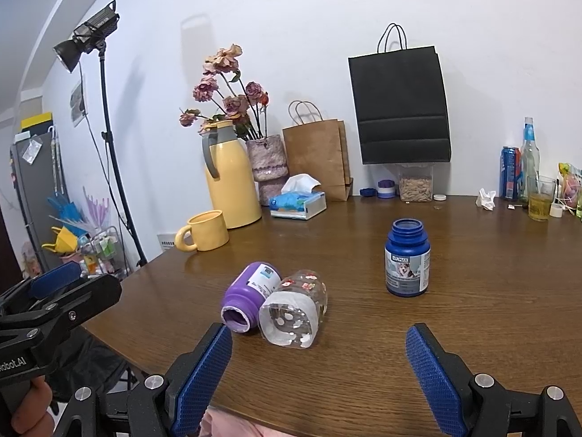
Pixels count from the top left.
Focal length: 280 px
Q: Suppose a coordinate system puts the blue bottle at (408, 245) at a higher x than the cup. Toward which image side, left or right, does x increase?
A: right
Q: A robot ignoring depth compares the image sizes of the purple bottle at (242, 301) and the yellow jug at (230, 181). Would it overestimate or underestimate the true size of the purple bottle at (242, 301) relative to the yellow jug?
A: overestimate
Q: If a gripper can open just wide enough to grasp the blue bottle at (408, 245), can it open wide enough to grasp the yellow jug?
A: no
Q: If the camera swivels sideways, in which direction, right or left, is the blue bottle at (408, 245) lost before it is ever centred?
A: left
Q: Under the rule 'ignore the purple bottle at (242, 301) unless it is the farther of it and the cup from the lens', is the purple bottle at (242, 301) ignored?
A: yes
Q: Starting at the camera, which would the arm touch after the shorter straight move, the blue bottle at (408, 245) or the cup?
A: the blue bottle
